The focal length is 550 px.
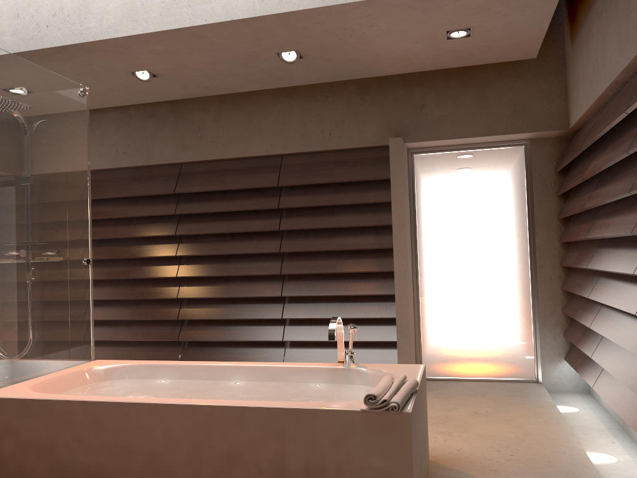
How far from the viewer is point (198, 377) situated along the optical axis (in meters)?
3.12

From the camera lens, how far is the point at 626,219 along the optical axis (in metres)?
2.79

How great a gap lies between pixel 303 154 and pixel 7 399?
10.0 ft

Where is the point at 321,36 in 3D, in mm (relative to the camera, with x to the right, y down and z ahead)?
(22, -1299, 3539)

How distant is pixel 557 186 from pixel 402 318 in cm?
168

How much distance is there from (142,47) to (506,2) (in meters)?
2.28

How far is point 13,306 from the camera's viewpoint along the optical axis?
2812 mm

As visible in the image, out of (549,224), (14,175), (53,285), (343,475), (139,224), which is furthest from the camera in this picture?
(139,224)

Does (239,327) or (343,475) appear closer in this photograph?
(343,475)

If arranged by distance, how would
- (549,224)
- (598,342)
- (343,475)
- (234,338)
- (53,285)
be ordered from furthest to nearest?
1. (234,338)
2. (549,224)
3. (598,342)
4. (53,285)
5. (343,475)

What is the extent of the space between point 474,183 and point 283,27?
7.14 ft

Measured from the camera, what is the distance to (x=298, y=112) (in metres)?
4.79

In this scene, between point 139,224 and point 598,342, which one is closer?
point 598,342

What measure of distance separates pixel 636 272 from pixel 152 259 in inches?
156

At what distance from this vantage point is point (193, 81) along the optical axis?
4330 mm

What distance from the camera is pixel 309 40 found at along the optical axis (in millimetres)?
3593

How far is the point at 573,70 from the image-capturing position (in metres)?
4.02

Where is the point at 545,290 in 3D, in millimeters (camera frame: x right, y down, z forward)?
(1848, 423, 4496)

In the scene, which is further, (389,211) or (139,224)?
(139,224)

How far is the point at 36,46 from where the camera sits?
3592 millimetres

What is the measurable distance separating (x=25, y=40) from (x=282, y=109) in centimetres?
202

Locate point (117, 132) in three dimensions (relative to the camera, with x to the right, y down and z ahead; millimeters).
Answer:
(-1906, -1005, 5225)

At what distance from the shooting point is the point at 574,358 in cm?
417
